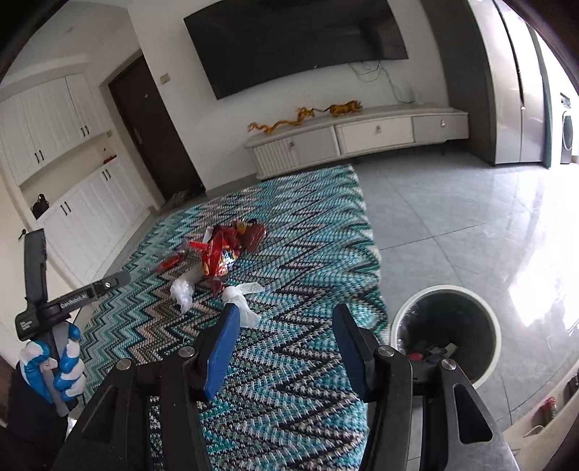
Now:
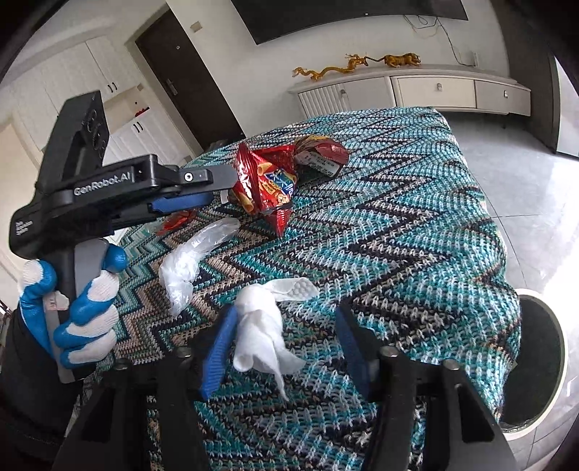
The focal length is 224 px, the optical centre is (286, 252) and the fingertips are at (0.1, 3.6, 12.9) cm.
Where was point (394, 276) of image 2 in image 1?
[301, 306]
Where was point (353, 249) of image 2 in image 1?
[277, 291]
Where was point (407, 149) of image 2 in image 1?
[318, 218]
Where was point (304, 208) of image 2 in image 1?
[249, 268]
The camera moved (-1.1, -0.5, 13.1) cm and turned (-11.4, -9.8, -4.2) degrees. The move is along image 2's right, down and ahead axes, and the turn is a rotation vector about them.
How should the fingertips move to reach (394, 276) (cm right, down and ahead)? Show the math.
Same point in image 1: (301, 306)
Lens distortion: too large to triangulate
Depth ≈ 12.1 cm
Right of the camera ≈ 6.5 cm
Down from the camera ≈ 1.5 cm
Offset = (right, down, depth) - fingertips = (6.5, 1.5, 12.1) - (0.1, 3.6, 12.9) = (6.4, -2.1, -0.8) cm
Between the fingers? no
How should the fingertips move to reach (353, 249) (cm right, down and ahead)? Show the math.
Same point in image 1: (277, 291)
Lens distortion: small
Without the rotation = (277, 291) rotated by (11.4, 9.8, 4.2) degrees = (314, 247)
Parallax in x = 314 - 353 = -39 px
Pixels from centre = 314 - 286 = 28 px
Depth = (focal length · move right - pixels from centre · move ahead) / parallax = (224 · (-1.1) - 28 · 13.1) / (-39) = (-246.4 - 366.8) / (-39) = -613.2 / (-39) = 15.7 cm
Right of the camera ≈ 4.9 cm
Down from the camera ≈ -0.2 cm
Offset = (right, down, depth) - fingertips = (4.9, -0.2, 15.7) - (0.1, 3.6, 12.9) = (4.8, -3.8, 2.8) cm
Between the fingers? no
